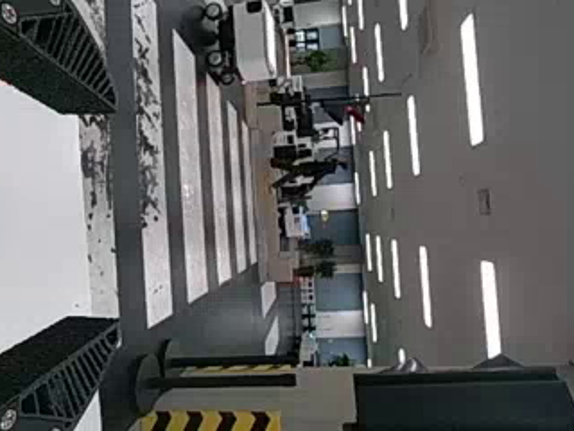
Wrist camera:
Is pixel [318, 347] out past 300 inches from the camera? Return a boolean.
True
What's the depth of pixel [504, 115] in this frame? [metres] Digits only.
3.373
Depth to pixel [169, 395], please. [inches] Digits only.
91.9
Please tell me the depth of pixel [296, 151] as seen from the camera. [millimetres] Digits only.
9259
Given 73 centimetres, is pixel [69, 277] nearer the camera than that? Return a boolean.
True
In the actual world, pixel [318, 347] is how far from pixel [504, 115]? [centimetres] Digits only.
1086.6
